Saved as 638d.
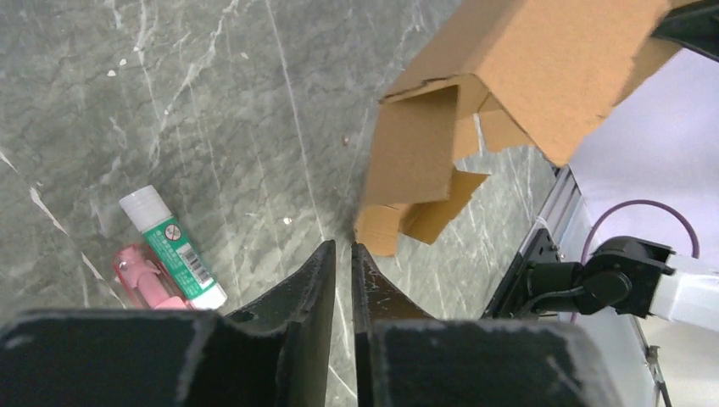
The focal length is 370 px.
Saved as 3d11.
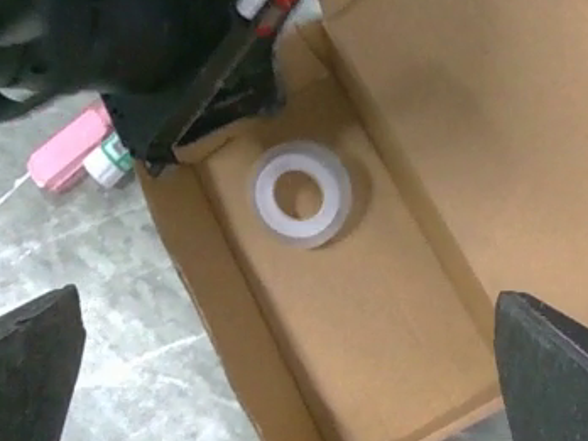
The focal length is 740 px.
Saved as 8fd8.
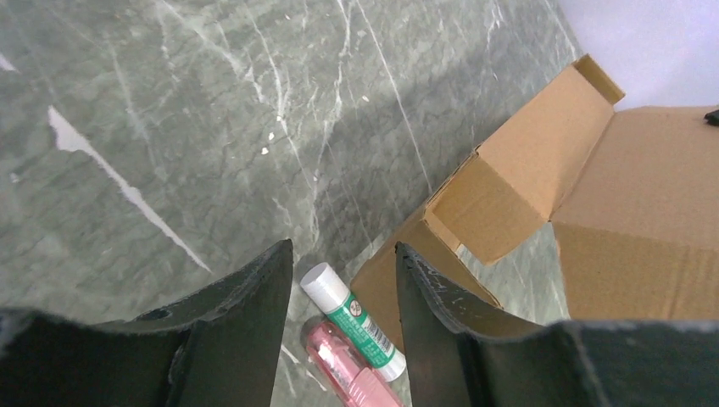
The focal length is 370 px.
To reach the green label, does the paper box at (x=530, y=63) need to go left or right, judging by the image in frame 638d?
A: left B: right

A

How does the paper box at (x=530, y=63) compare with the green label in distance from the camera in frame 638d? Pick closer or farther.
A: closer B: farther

A

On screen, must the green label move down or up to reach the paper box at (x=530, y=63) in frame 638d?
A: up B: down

A

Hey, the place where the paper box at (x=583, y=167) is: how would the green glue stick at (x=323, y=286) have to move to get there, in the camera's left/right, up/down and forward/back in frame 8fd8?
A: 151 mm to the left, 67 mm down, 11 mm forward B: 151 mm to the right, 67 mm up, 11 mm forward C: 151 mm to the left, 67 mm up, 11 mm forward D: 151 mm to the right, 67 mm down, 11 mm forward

B

